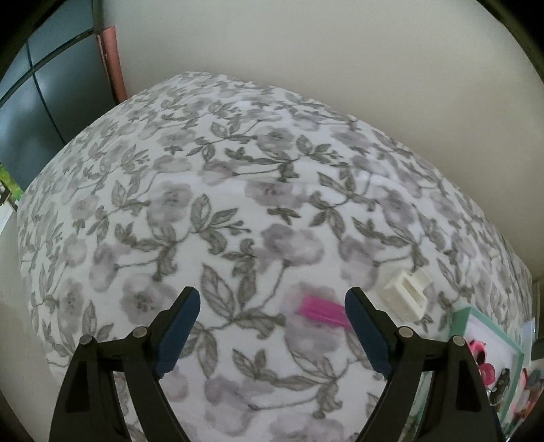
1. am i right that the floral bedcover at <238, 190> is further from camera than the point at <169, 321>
yep
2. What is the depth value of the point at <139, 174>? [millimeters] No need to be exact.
263
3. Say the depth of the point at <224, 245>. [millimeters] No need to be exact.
217
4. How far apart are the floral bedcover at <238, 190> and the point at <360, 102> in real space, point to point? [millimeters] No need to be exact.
357
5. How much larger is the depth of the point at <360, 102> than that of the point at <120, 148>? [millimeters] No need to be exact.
68
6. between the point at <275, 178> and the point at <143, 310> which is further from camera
point at <275, 178>
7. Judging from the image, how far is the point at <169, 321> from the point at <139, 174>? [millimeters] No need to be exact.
274
